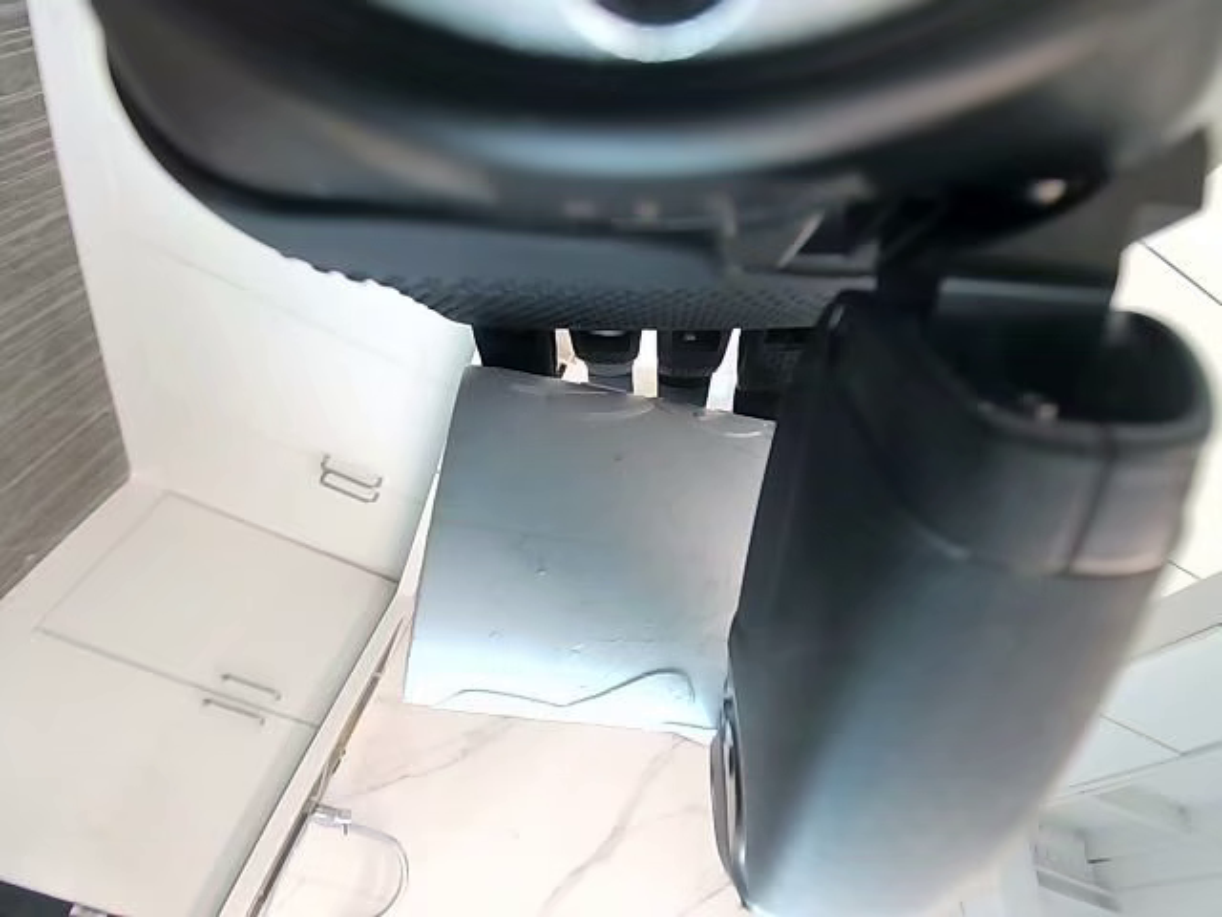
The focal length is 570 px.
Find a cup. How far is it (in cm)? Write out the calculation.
Pixel: (585, 556)
Endpoints: (553, 718), (617, 394)
Apparent span = sqrt((617 - 553)^2 + (718 - 394)^2) = 330 px
True span ≈ 6.2 cm
Distance = focal length * true span / apparent span = 570 * 6.2 / 330 = 10.7 cm
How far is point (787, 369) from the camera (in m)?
0.121
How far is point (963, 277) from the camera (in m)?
0.048
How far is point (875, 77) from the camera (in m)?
0.042
